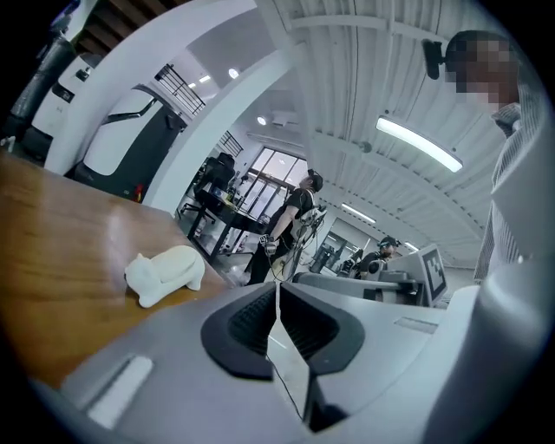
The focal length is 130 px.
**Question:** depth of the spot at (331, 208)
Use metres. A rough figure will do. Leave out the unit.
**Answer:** 4.4

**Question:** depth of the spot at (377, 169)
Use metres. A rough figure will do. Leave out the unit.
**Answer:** 2.1

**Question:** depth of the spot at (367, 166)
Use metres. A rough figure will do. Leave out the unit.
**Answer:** 2.3

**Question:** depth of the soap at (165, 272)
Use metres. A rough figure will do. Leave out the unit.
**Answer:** 0.2

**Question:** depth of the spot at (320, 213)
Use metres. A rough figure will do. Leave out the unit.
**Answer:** 1.3

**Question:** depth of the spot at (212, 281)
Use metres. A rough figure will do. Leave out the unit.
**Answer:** 0.3

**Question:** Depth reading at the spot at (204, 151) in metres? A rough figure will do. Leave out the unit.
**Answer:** 0.9

